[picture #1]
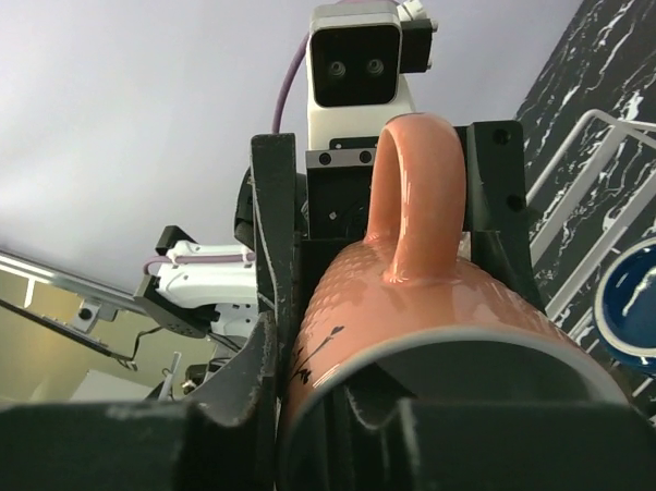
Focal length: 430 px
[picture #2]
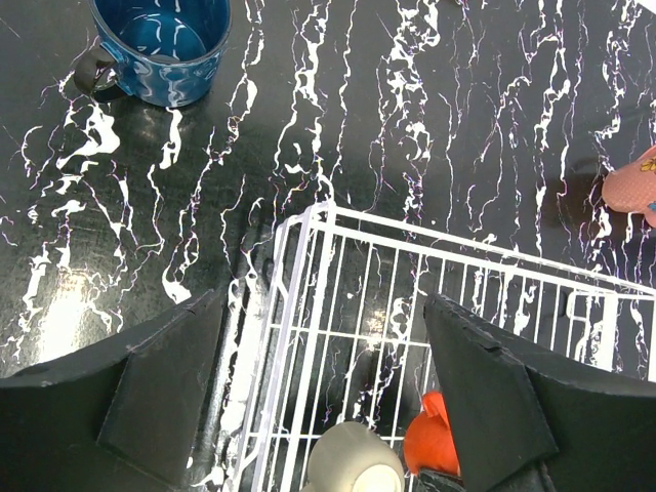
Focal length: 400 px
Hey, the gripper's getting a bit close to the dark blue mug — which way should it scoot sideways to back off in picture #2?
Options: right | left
right
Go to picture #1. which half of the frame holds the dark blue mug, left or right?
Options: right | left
right
